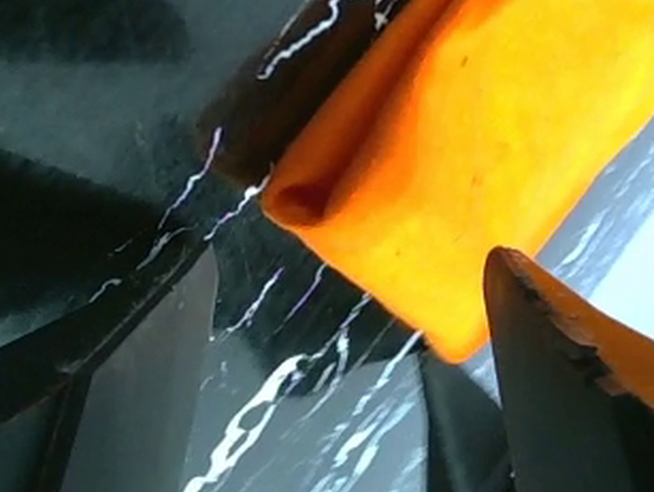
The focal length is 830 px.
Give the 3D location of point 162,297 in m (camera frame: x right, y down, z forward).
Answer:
(-0.024, 0.007, 0.122)

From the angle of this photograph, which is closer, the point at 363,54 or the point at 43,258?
the point at 43,258

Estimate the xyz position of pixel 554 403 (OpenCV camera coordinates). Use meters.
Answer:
(0.028, 0.019, 0.104)

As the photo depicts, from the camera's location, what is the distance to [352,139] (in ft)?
0.502

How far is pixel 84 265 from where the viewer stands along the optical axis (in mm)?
130

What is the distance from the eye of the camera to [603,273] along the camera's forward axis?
2.387 feet

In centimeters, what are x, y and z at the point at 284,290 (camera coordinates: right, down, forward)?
(-1.0, 1.0, 19.7)

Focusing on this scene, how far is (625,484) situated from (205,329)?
9.6cm

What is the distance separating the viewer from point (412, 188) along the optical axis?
0.550 feet

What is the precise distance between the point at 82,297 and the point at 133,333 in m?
0.032

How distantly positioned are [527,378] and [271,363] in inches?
4.30

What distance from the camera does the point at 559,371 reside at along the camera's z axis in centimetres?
10.3

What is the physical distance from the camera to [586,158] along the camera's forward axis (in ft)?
0.900

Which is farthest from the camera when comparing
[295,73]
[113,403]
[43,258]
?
[295,73]

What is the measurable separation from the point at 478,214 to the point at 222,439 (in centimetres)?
9.0

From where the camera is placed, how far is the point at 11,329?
0.125 metres

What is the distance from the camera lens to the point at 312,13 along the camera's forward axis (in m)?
0.134

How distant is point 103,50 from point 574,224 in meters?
0.390

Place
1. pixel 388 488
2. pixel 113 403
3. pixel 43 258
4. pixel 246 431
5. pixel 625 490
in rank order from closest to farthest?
1. pixel 625 490
2. pixel 113 403
3. pixel 43 258
4. pixel 246 431
5. pixel 388 488

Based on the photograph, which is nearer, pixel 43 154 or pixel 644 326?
pixel 43 154

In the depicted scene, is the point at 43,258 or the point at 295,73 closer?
the point at 43,258

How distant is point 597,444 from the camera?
0.288 feet

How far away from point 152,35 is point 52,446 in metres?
0.055
